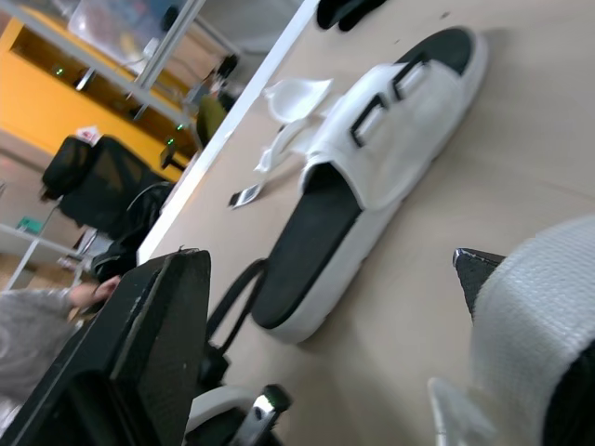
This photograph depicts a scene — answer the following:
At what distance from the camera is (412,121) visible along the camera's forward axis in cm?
21.7

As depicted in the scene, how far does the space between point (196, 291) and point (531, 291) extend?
0.234 feet

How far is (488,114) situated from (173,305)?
0.221 meters

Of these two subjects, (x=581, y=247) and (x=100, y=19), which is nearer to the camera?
(x=581, y=247)

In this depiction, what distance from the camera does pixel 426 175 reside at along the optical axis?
234 millimetres

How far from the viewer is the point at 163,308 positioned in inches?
2.66

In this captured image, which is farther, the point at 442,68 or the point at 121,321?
the point at 442,68

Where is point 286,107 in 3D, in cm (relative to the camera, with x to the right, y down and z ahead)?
(-0.9, -10.5, 32.2)

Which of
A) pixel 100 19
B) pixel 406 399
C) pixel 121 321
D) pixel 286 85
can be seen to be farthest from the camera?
pixel 100 19

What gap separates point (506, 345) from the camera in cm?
7.3

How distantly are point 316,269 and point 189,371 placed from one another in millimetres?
155

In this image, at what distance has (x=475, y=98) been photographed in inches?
9.13

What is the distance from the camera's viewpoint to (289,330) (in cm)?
23.3

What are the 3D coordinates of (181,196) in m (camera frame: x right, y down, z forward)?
(-0.222, -0.056, 0.699)

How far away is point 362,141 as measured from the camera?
20.9cm

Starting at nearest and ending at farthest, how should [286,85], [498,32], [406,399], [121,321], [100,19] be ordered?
[121,321] < [406,399] < [498,32] < [286,85] < [100,19]

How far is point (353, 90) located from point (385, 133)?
36 mm

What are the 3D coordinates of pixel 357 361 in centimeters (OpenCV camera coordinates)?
(3.5, 8.0, 21.1)

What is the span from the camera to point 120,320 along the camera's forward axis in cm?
6.2

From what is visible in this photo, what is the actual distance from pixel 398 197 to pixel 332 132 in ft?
0.198

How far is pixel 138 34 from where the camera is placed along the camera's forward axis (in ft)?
3.201

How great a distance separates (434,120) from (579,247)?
0.171 m

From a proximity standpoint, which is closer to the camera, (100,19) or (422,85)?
(422,85)
